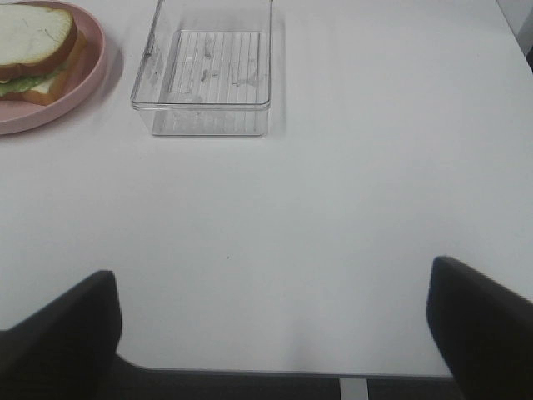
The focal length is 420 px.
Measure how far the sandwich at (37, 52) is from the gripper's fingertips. 42.8 centimeters
